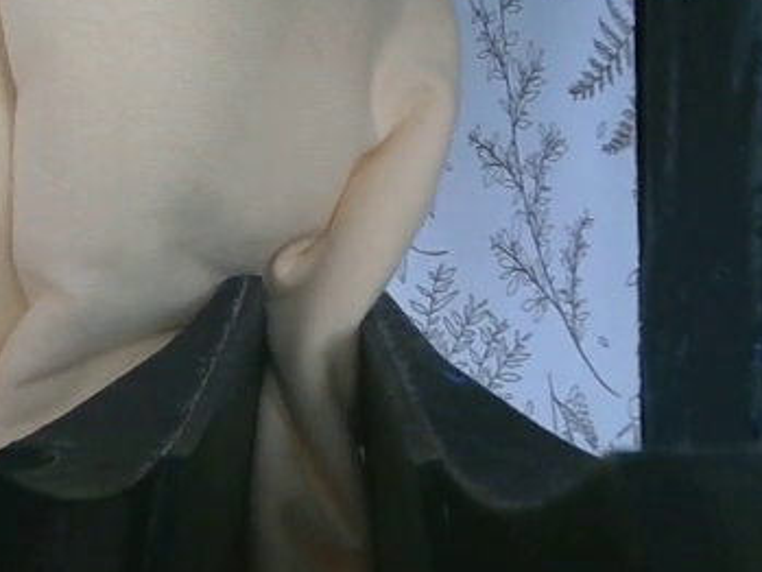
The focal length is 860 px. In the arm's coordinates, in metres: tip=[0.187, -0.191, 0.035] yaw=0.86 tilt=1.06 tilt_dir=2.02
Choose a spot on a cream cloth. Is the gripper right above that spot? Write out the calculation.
Cream cloth: at (42, 9)
Where the gripper would land: (253, 300)
Offset right in the picture ≈ -0.047 m
Offset up in the picture ≈ 0.044 m
Picture right, in the arm's axes = (cos(yaw), sin(yaw)) = (cos(0.86), sin(0.86)) = (0.652, 0.758)
Picture up, in the arm's axes = (-sin(yaw), cos(yaw)) = (-0.758, 0.652)
Move = offset right * picture right + offset up * picture up = -0.047 * (0.652, 0.758) + 0.044 * (-0.758, 0.652) = (-0.064, -0.007) m
New position = tip + move = (0.187, -0.191) + (-0.064, -0.007) = (0.123, -0.198) m
Distance to move = sqrt((-0.064)^2 + (-0.007)^2) = 0.064 m
Lined up (within 0.02 m)? 0.064 >= 0.02, so no
